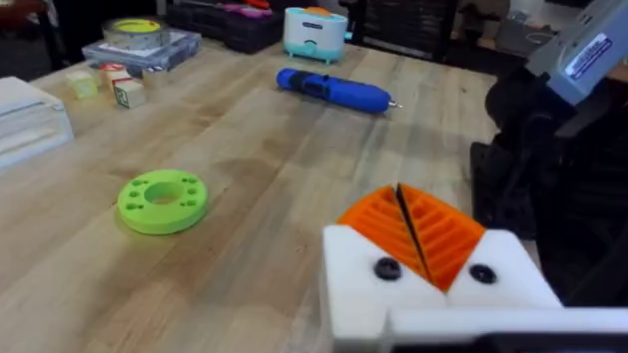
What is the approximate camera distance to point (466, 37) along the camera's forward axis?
1639 mm

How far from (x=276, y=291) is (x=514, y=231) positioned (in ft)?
0.914

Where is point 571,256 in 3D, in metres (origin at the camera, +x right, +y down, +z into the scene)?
(0.972, 0.304, 1.381)

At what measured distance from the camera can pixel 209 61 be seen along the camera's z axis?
0.742 meters

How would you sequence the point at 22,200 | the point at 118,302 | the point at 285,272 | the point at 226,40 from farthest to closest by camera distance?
the point at 226,40 > the point at 22,200 > the point at 285,272 > the point at 118,302

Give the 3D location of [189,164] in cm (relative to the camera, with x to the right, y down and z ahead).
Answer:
(-15.8, -1.6, 45.7)

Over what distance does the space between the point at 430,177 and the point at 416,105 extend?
9.13 inches

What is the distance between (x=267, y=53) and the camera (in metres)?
0.820

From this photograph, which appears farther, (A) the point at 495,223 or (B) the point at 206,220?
(A) the point at 495,223

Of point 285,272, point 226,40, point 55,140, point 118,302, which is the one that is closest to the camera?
point 118,302

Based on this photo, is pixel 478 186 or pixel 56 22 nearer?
pixel 478 186

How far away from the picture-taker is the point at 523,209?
434 millimetres

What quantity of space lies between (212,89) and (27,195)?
334 mm

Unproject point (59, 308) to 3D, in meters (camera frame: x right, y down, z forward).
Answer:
(-0.204, 0.106, 0.286)

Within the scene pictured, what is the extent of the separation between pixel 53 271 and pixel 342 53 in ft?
2.451

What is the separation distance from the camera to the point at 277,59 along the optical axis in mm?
793

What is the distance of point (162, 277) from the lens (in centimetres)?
32.1

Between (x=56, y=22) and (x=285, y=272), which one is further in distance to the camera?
(x=56, y=22)

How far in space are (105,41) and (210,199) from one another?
45.1 cm

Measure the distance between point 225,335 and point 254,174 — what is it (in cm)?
21.6

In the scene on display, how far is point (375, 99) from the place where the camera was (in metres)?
0.607

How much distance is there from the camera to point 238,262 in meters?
0.344

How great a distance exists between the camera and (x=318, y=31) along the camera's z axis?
2.504 ft
